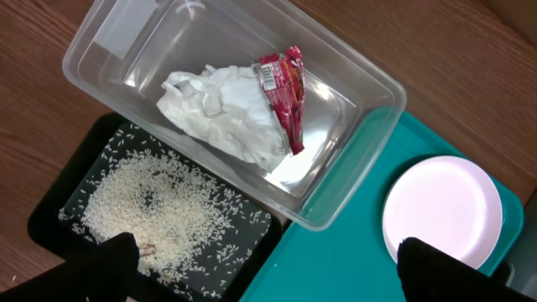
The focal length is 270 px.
**In this picture, the teal tray at (331, 264) is left of the gripper or right?**
Right for the teal tray at (331, 264).

**Is the pink plate at (442, 206) on the left or right of the gripper as seen in the photo?**
That's right.

**Distance the end effector must still advance to draw even with the pink plate at (442, 206) (centimetres)?**
Looks like 26.2 cm.

**I'm the arm. In my wrist camera, how far is the teal tray at (331, 264) above or below where I'm pointing (centimetres)?**
That's 25.3 cm down, gripper frame.

**please estimate depth for the teal tray at (331, 264)
I need it in centimetres.**
I'd estimate 40.0 cm.

